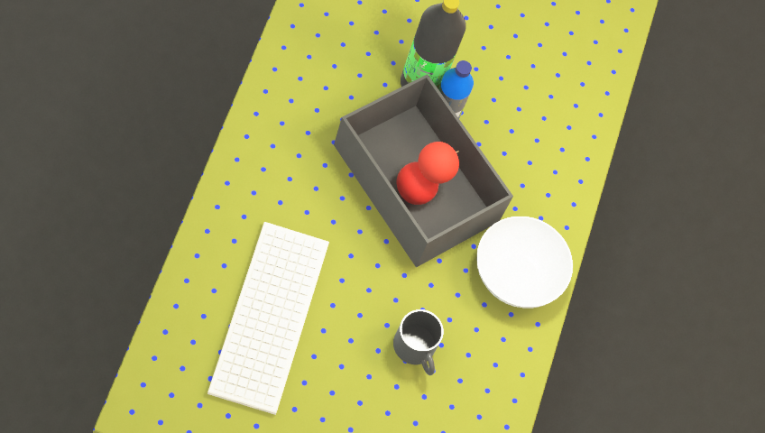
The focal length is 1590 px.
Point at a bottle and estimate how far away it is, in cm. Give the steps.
Location: (457, 86)
Opposite edges: (441, 80), (470, 92)
Size in the image = sqrt((470 - 441)**2 + (92 - 80)**2) = 31 px
True size ~ 6.1 cm
Distance from the camera = focal length * true size / size in the image = 1590 * 6.1 / 31 = 312.9 cm
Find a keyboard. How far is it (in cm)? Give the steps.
Location: (269, 318)
Opposite edges: (241, 403), (295, 231)
Size in the image = sqrt((295 - 241)**2 + (403 - 231)**2) = 180 px
True size ~ 35.5 cm
Distance from the camera = focal length * true size / size in the image = 1590 * 35.5 / 180 = 313.6 cm
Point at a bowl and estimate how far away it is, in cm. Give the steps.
Location: (524, 262)
Opposite edges: (477, 262), (572, 262)
Size in the image = 572 - 477 = 95 px
True size ~ 18.3 cm
Distance from the camera = focal length * true size / size in the image = 1590 * 18.3 / 95 = 306.3 cm
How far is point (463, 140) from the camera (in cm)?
308.5
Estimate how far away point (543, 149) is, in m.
3.212
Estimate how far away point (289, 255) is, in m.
3.014
